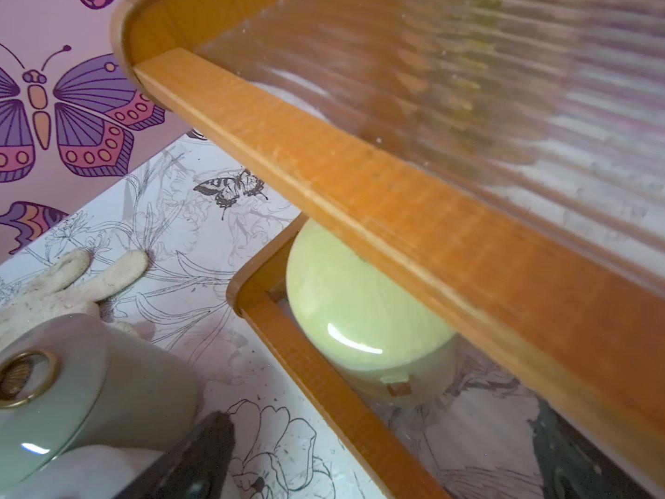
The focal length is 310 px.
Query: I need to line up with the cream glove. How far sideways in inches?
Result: 11.2 left
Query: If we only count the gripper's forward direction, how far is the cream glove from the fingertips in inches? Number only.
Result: 6.2
